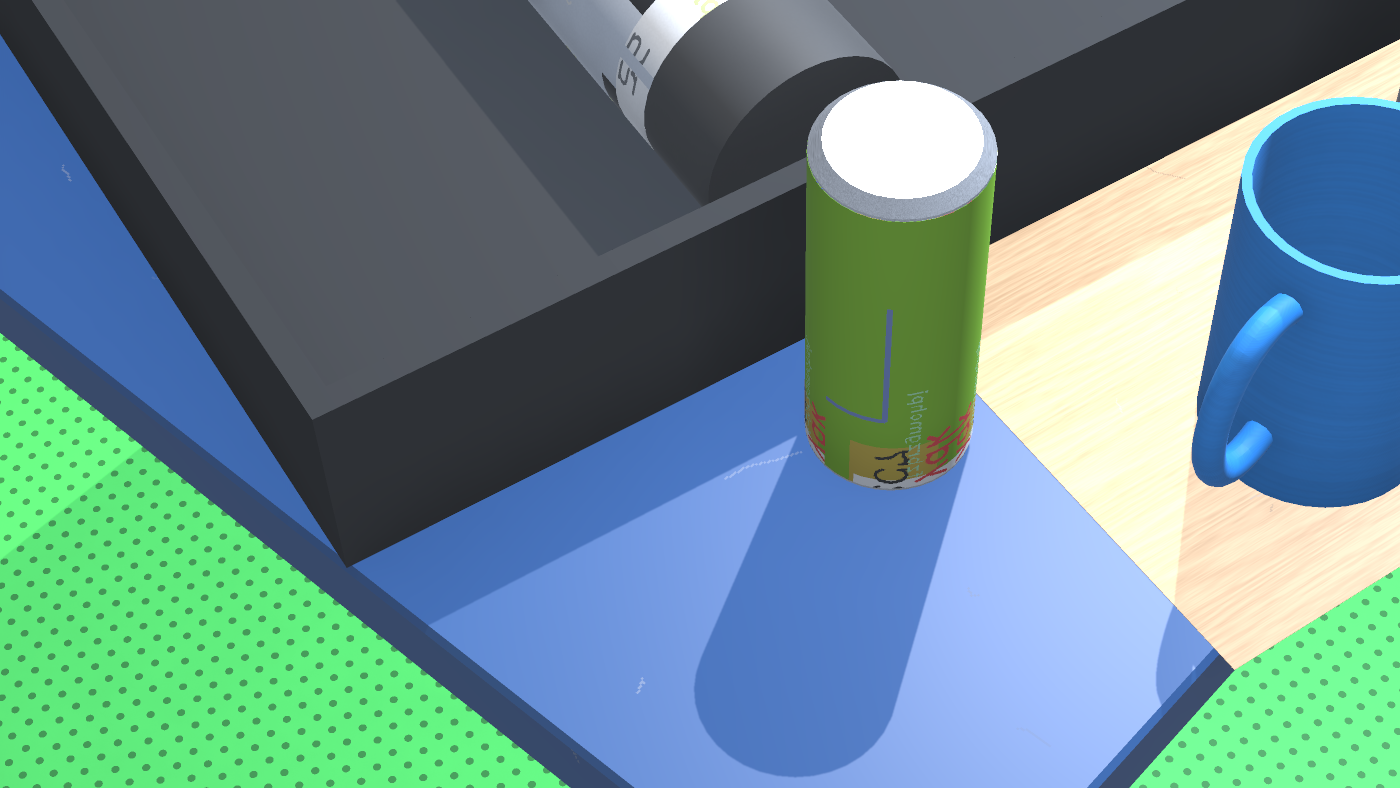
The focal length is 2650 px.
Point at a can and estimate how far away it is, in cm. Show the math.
Pixel: (895, 280)
Edges: (805, 285), (985, 286)
Size in pixels = √((985 − 805)² + (286 − 285)²) = 180 px
Actual size ≈ 5.2 cm
Depth = focal length × actual size / size in pixels = 2650 × 5.2 / 180 = 76.6 cm
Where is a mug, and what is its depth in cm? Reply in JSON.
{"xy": [1309, 313], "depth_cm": 75.2}
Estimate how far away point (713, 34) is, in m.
0.846
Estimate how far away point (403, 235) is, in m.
0.894
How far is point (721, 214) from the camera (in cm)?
79.9
